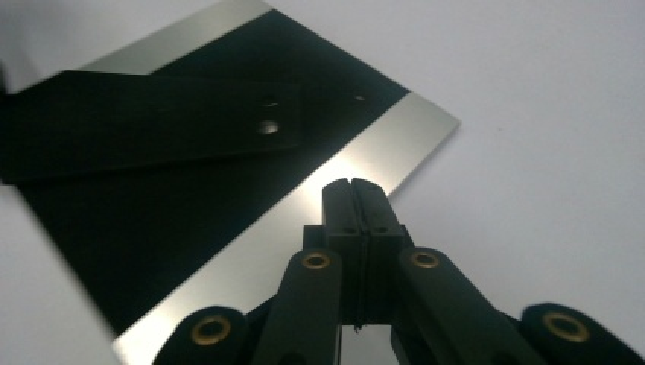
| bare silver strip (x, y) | (x=381, y=137) |
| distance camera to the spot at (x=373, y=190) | 9.3cm |
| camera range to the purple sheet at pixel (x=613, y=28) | Not in this picture |
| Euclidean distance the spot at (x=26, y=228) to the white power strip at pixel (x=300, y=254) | White power strip not visible |
